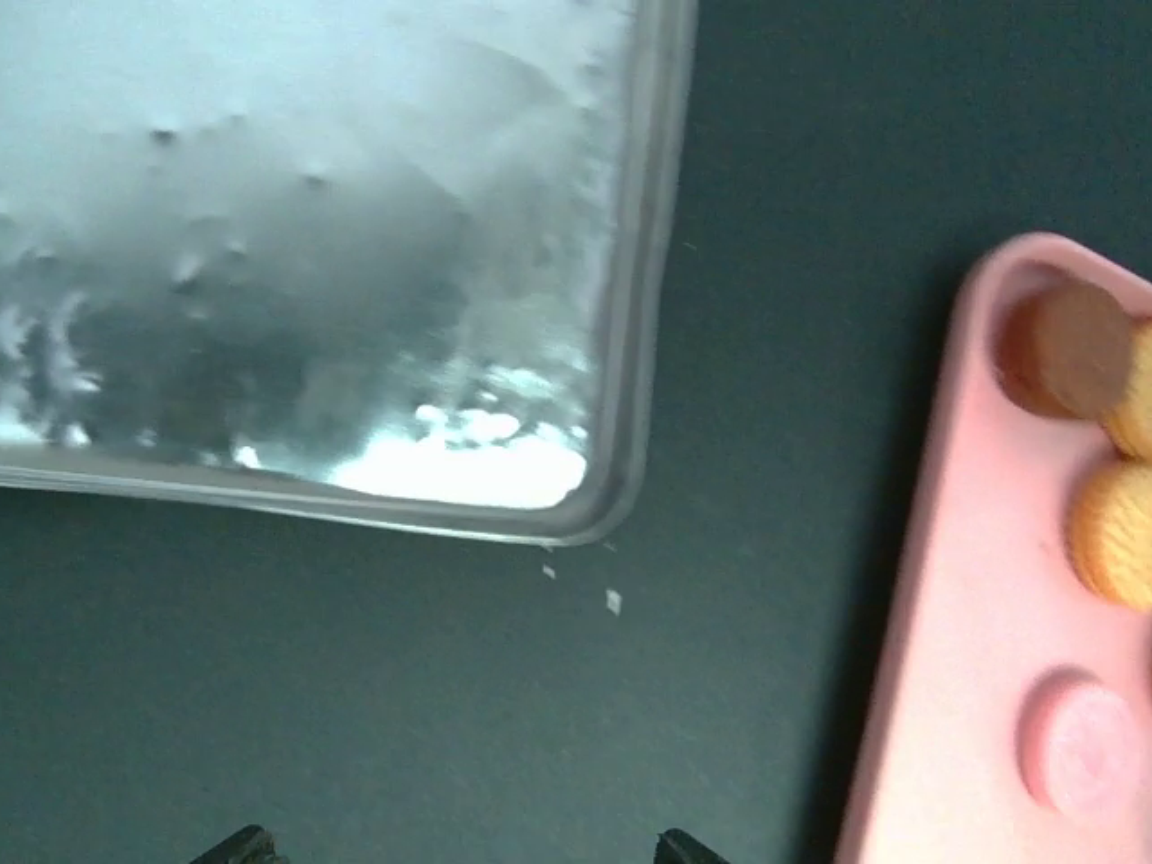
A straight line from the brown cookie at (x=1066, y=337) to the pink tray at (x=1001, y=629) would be 9.2 cm long.
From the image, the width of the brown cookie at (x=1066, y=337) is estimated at 4.3 cm.
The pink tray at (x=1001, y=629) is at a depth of 24.4 cm.
